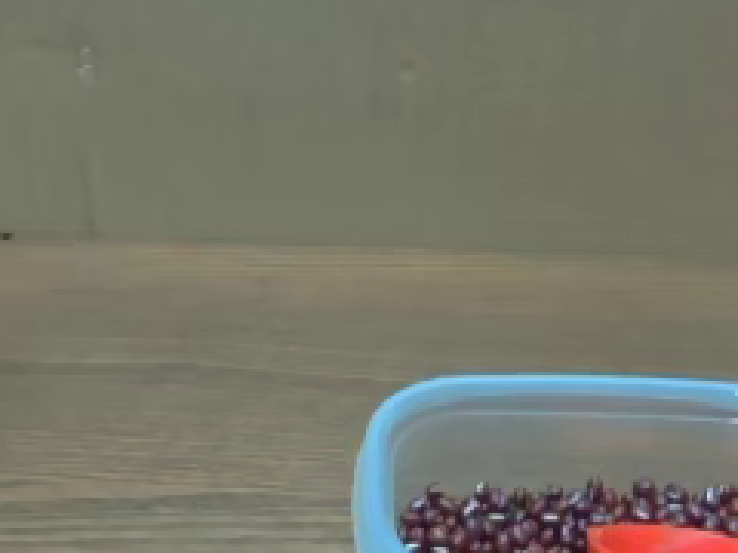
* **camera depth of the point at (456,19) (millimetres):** 575
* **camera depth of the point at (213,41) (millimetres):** 581
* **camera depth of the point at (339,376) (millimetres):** 494
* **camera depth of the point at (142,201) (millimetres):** 626
